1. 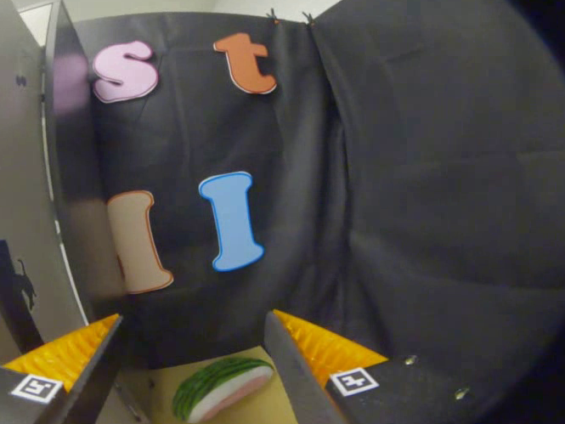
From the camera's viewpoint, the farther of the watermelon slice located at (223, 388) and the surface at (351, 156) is the surface at (351, 156).
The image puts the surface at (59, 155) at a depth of 11.0 in.
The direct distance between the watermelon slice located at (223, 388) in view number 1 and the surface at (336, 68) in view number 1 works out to 47.6 in.
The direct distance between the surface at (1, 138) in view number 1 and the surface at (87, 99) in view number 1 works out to 19.4 in.
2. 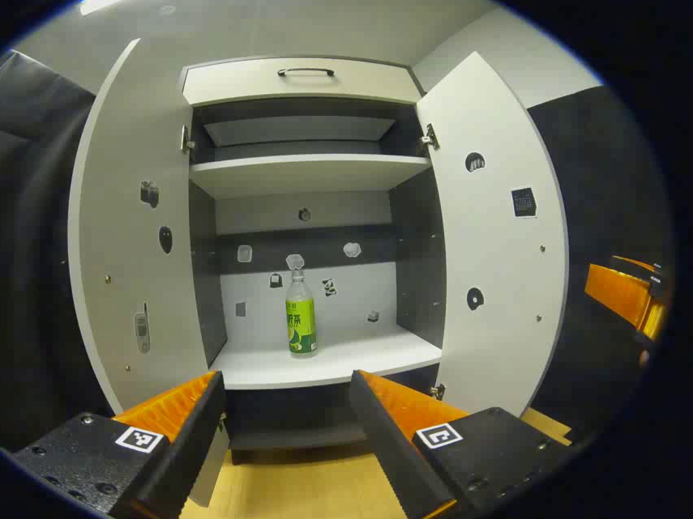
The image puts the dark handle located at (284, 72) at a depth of 15.1 in.
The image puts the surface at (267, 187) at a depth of 22.8 in.
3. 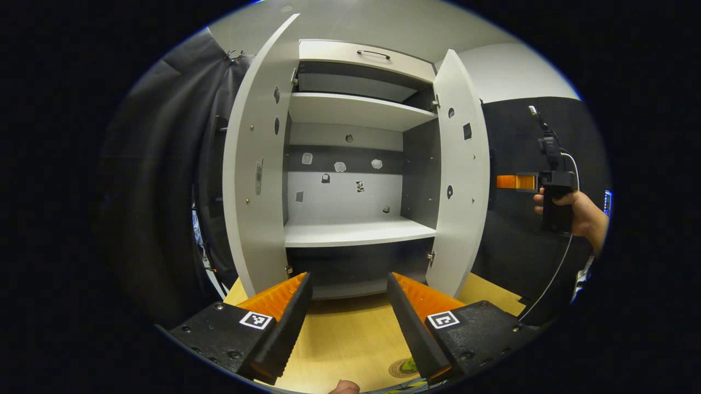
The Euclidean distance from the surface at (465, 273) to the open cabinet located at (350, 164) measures 23.9 in.
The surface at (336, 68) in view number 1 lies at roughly 36.5 in from the camera.
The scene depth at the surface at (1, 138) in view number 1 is 5.9 in.
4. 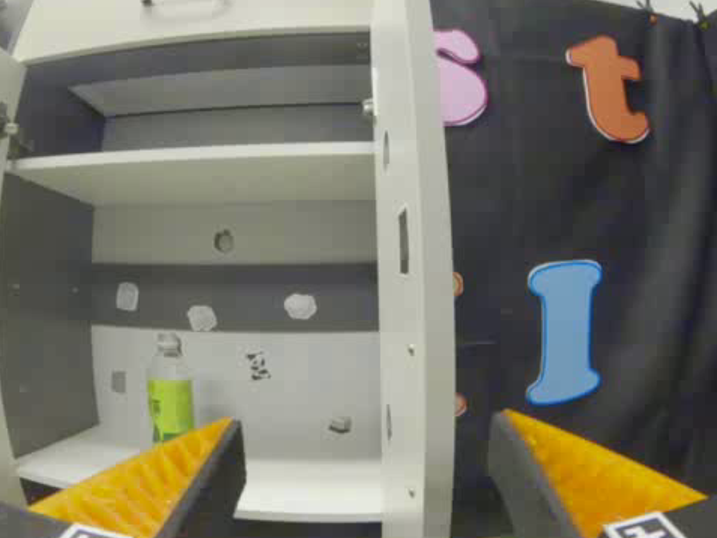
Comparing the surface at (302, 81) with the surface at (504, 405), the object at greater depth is the surface at (504, 405).
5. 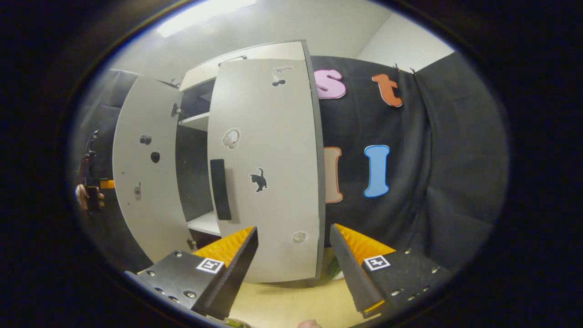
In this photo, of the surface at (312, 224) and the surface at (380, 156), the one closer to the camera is the surface at (312, 224).
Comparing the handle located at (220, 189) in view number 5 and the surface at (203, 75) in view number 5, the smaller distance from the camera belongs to the handle located at (220, 189) in view number 5.
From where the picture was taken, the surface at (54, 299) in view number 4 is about 25.4 in away.
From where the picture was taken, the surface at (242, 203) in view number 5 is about 14.2 in away.
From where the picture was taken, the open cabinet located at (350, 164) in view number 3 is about 27.8 in away.
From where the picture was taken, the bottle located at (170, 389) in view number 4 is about 27.4 in away.
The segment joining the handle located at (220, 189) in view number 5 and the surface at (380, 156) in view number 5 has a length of 30.2 in.
